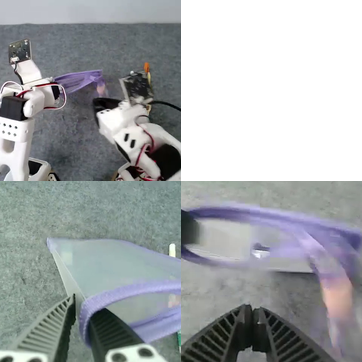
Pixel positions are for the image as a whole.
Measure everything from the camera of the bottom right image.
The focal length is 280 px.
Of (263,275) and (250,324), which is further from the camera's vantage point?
(263,275)

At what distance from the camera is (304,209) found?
1.455 ft

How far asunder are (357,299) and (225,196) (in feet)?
0.94

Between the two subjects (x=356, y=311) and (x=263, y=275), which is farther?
(x=263, y=275)

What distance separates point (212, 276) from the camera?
398mm

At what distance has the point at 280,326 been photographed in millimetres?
120

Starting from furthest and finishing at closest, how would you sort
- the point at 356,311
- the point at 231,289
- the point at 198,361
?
the point at 231,289
the point at 356,311
the point at 198,361

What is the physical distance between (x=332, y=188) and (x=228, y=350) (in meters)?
0.41

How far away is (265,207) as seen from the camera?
18.15 inches

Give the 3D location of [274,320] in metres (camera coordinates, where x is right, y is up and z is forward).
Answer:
(0.001, -0.022, 0.125)

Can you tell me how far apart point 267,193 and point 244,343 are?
1.285 ft

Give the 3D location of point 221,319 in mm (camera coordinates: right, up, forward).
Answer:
(-21, -20, 118)

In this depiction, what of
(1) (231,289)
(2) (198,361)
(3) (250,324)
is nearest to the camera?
(2) (198,361)

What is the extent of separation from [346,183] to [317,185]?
0.05m

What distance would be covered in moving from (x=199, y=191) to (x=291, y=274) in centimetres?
25.3

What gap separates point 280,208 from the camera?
453 mm

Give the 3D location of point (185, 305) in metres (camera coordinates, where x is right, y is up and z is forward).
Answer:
(-0.115, -0.045, 0.379)

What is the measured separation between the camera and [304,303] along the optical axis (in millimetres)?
352

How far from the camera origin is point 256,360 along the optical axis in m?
0.32

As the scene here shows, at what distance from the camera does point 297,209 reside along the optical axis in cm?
44.6

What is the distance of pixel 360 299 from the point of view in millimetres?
343
